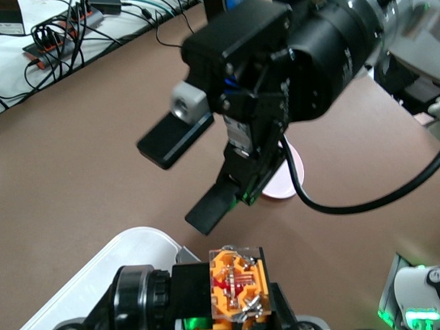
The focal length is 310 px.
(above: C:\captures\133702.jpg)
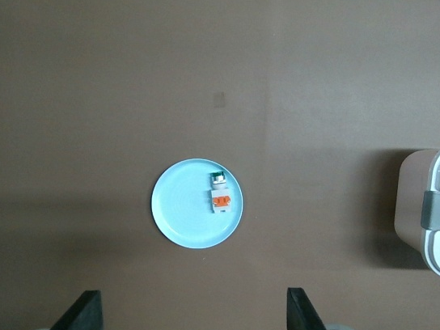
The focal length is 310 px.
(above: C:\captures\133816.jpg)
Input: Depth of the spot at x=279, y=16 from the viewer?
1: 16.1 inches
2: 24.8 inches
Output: 2
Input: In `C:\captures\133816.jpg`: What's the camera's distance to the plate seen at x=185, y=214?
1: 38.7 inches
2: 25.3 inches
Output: 2
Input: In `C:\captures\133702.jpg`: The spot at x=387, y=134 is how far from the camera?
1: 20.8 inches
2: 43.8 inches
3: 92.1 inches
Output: 2
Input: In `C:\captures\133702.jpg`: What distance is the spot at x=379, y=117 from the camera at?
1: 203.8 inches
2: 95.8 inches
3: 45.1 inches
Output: 3
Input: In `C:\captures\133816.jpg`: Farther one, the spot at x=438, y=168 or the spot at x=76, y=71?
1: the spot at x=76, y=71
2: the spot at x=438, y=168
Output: 1
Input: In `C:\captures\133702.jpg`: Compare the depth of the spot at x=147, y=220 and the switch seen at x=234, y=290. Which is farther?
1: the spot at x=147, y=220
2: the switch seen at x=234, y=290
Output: 1
